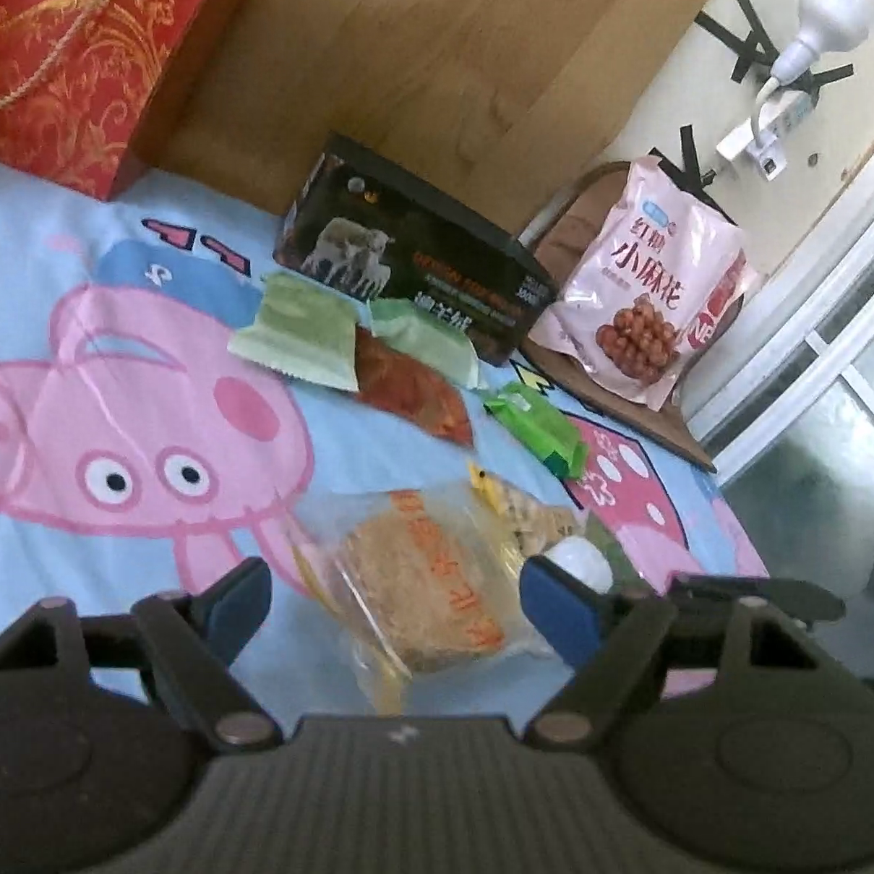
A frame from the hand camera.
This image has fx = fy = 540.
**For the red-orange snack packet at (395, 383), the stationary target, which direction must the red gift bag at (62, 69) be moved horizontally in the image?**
right

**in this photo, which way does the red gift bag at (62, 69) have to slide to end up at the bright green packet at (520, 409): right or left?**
right

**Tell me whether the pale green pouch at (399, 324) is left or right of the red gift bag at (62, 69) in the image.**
right

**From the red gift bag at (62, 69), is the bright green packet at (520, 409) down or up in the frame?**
down

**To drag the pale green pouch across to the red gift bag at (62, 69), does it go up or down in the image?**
up

